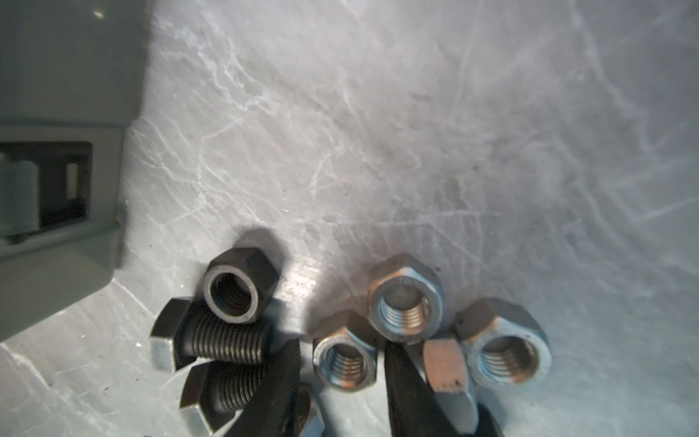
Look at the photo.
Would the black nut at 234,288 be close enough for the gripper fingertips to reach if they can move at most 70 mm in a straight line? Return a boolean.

True

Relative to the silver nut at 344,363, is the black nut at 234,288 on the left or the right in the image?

Left.

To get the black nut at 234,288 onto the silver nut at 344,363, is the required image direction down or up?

Down.

